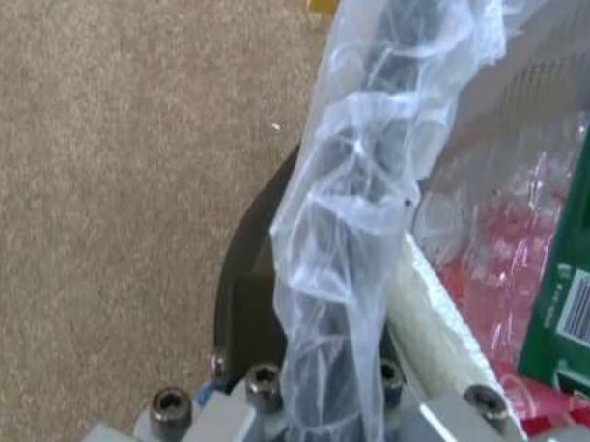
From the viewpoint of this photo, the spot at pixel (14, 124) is 14.5 in away.
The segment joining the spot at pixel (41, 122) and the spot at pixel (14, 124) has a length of 0.8 in.
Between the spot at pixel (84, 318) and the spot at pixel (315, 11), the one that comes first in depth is the spot at pixel (84, 318).
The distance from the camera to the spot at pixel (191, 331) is 14.4 in.
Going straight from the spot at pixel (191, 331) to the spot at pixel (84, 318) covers 3.3 in.
